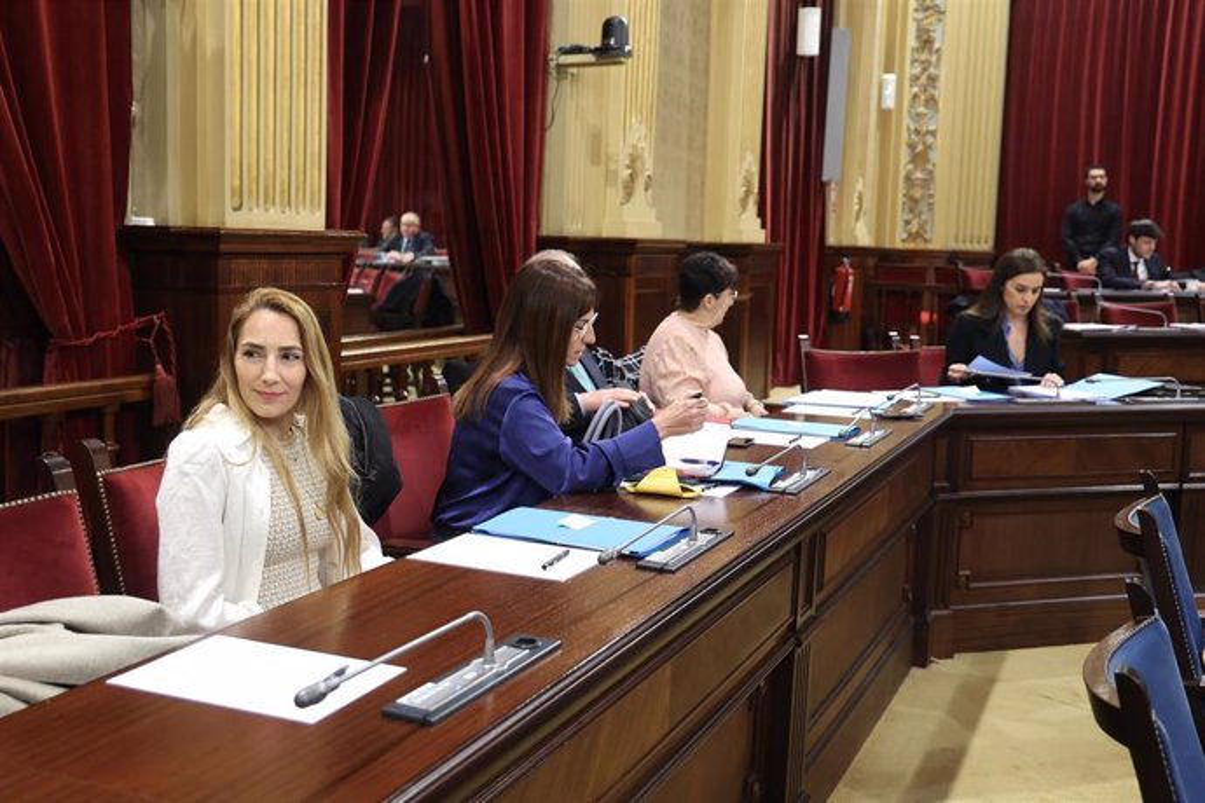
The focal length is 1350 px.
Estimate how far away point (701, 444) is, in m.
3.309
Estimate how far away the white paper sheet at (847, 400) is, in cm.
452.3
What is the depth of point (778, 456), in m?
3.164
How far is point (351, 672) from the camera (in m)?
1.546
